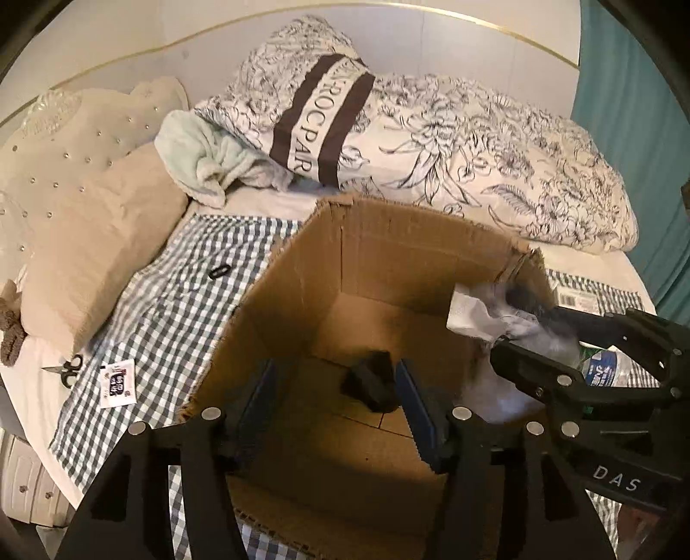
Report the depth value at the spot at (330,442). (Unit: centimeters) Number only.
24
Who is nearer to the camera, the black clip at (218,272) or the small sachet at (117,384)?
small sachet
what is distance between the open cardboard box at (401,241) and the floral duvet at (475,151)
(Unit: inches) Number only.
12
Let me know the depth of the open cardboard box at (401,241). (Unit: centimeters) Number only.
27
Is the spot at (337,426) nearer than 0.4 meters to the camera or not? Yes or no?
Yes
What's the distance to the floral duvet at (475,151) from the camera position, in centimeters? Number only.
39
